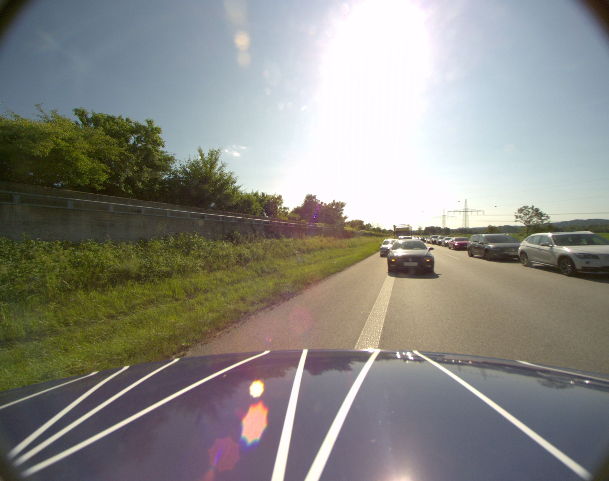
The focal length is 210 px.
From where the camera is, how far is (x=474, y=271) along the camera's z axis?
9.98 metres

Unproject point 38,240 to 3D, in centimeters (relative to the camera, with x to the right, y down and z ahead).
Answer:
(-648, -5, 519)

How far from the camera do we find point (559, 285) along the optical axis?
6707 mm

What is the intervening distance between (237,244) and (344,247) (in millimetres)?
16022

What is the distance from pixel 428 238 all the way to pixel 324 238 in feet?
129

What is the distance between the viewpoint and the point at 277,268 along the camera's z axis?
10.7 m

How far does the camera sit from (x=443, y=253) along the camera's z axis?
2080 centimetres

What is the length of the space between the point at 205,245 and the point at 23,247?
4520 mm

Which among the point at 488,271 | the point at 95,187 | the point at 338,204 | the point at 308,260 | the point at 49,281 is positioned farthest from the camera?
the point at 338,204

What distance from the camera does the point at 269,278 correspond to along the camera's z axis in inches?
357

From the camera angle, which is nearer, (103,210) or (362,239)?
(103,210)

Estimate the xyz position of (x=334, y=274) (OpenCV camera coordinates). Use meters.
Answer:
(1.33, 1.49, 9.90)

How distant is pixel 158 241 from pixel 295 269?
6264 millimetres

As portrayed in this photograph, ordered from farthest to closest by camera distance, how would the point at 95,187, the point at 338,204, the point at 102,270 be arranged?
the point at 338,204, the point at 95,187, the point at 102,270

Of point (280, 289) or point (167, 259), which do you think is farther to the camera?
point (167, 259)

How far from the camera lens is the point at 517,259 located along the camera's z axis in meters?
11.7

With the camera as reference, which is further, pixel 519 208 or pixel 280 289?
pixel 519 208

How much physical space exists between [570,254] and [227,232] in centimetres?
1358

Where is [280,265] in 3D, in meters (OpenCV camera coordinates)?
(-1.32, 1.18, 11.08)

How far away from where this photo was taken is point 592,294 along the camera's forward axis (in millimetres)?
5662

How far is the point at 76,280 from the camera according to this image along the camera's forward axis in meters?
4.86

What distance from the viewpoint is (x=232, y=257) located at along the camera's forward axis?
960 cm

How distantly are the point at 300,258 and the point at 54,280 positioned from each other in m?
10.7
